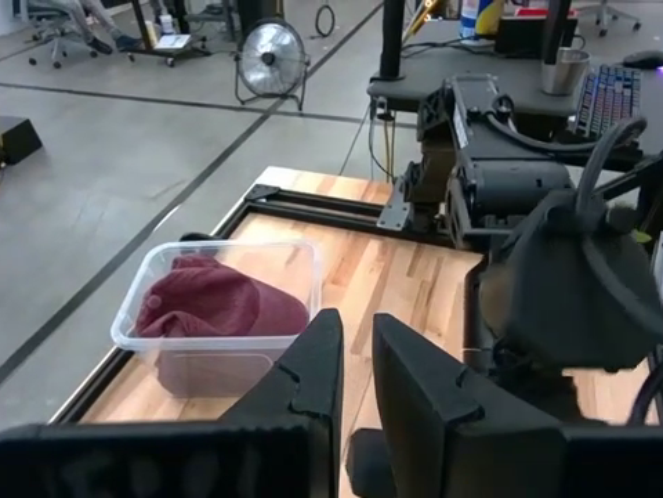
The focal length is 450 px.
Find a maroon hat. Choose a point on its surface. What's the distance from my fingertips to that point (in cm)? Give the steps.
Where the fingertips would meet: pixel (361, 331), depth ≈ 11.0 cm
Maroon hat: pixel (207, 302), depth ≈ 57.8 cm
Ahead = object depth - fingertip depth = 57.8 - 11.0 = 46.8 cm
Right of the fingertips ≈ -15.5 cm
Down from the fingertips ≈ 4.4 cm
Distance = √(ahead² + right² + down²) = √(46.8² + (-15.5)² + 4.4²) = 49.5 cm
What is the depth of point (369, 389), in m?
0.628
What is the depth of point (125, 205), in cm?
256.6
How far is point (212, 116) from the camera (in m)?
3.363
